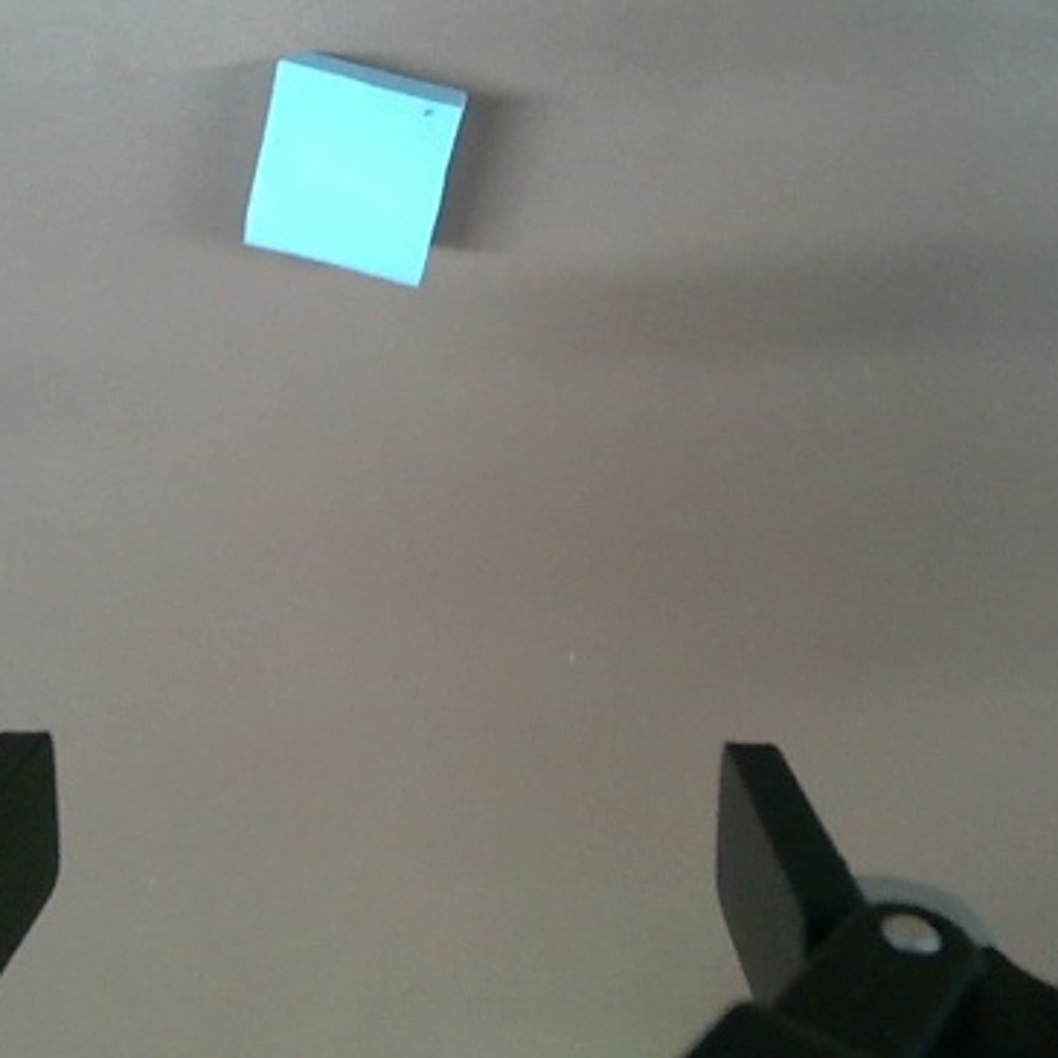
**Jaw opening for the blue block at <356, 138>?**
About 5.7 cm, judging by the image.

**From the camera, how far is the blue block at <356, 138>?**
It's roughly 34.9 cm from the lens.

